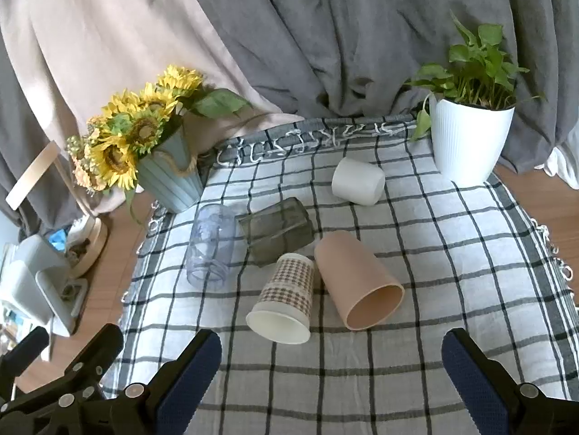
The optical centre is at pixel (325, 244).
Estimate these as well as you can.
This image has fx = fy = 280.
(1) Assuming the axes x right, y down, z forward, what is the location of the white potted plant in millimeters relative to the camera?
Solution: [210, -160, 358]
